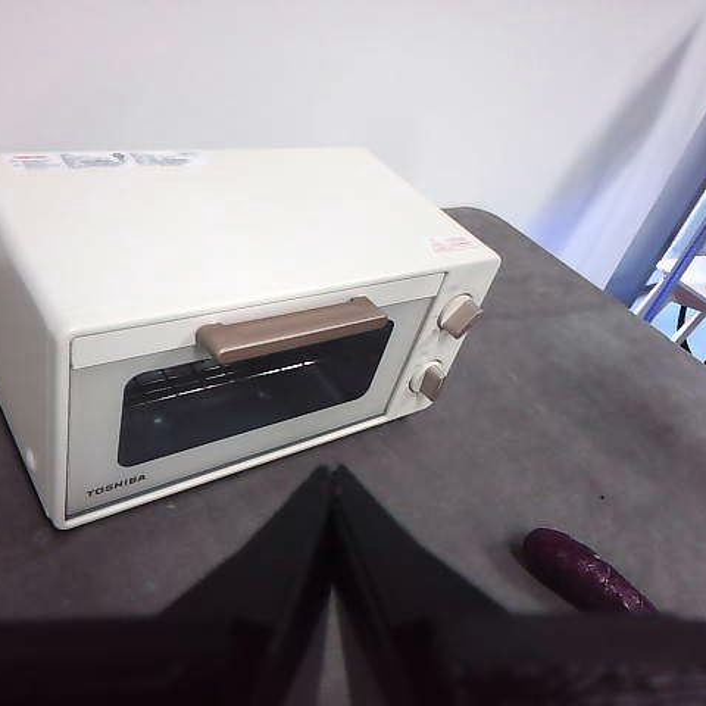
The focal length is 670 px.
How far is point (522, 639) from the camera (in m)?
0.054
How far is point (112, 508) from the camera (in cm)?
47.8
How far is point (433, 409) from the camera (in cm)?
70.5
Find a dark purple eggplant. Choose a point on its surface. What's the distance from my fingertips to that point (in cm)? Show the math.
Where the fingertips would meet: at (335, 514), depth ≈ 12.3 cm
Dark purple eggplant: at (565, 565), depth ≈ 54.1 cm
Forward = object depth - fingertip depth = 54.1 - 12.3 = 41.8 cm
Right of the fingertips ≈ 18.9 cm
Down from the fingertips ≈ 14.1 cm
Distance = √(forward² + right² + down²) = √(41.8² + 18.9² + 14.1²) = 48.0 cm
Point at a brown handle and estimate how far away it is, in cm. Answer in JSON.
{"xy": [249, 339], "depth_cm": 40.6}
